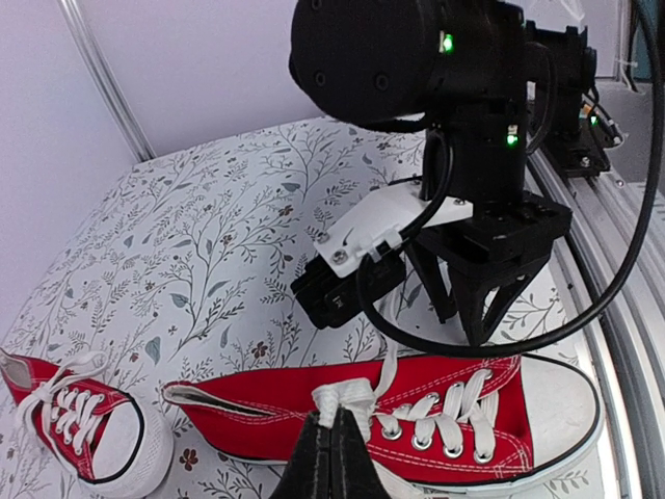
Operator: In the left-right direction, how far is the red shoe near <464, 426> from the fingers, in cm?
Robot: right: 6.5
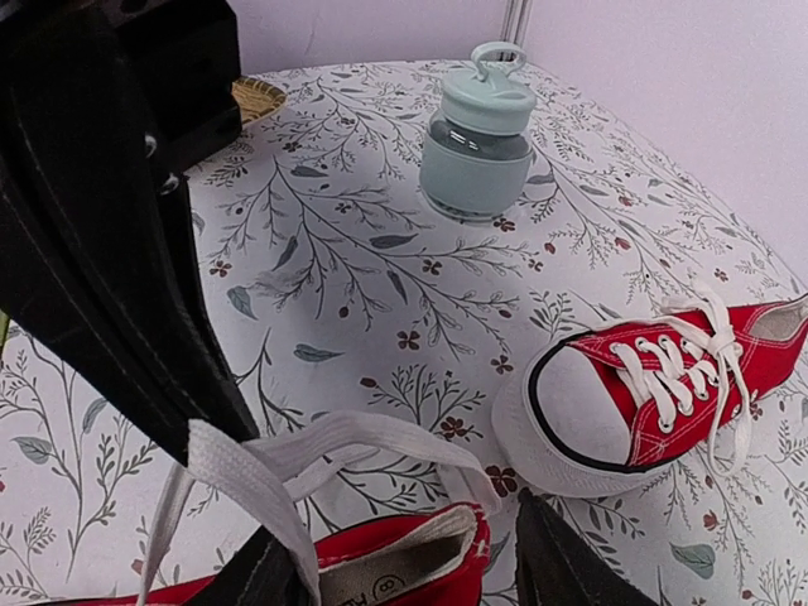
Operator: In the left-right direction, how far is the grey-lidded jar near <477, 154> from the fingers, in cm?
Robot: right: 4.8
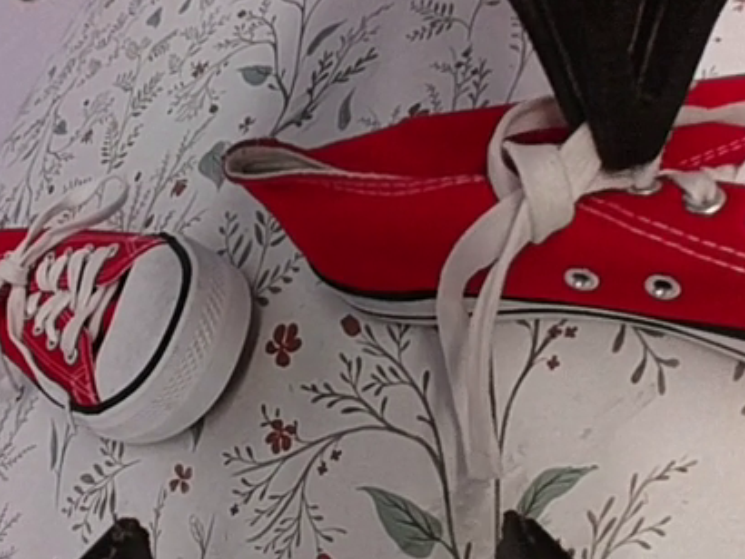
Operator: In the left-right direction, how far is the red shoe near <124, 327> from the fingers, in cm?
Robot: left: 7.3
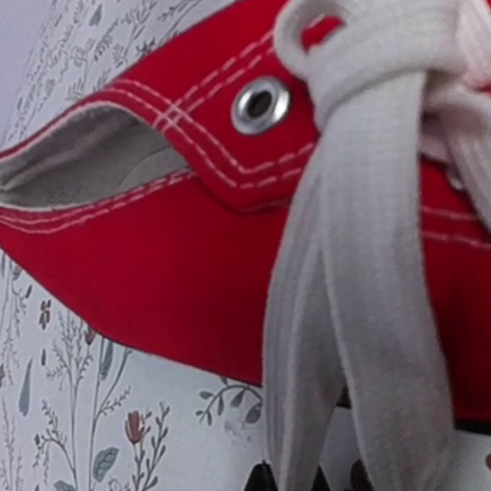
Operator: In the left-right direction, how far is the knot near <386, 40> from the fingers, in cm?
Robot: right: 1.1
